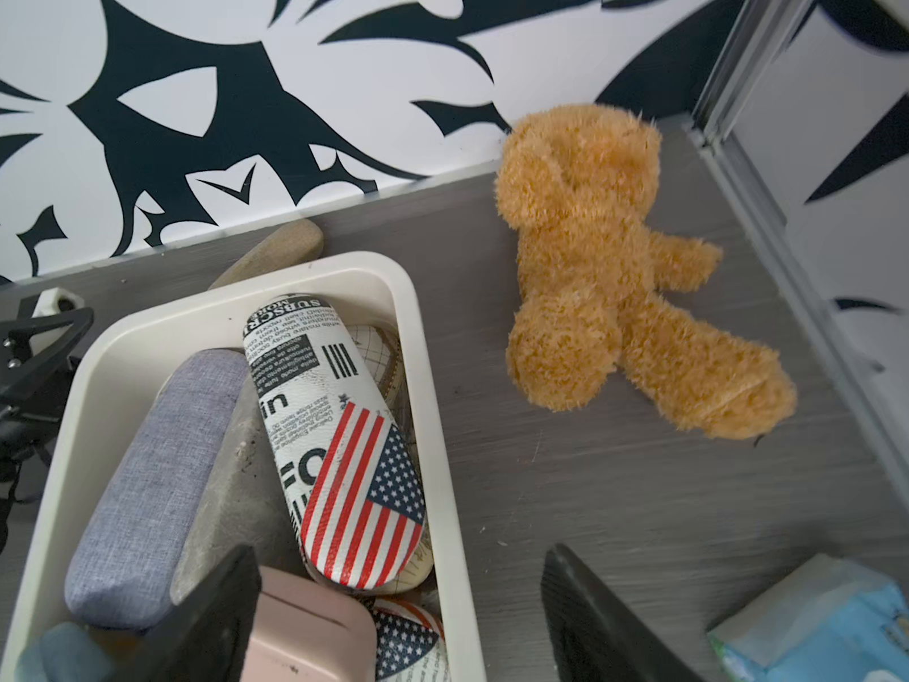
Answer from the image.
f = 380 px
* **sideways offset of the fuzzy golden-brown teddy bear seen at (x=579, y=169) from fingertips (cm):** 15.1 to the right
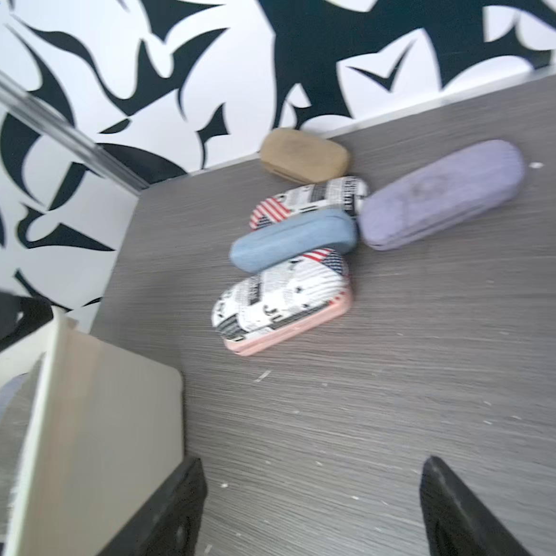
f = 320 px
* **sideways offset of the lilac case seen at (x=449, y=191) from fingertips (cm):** 12.6 to the right
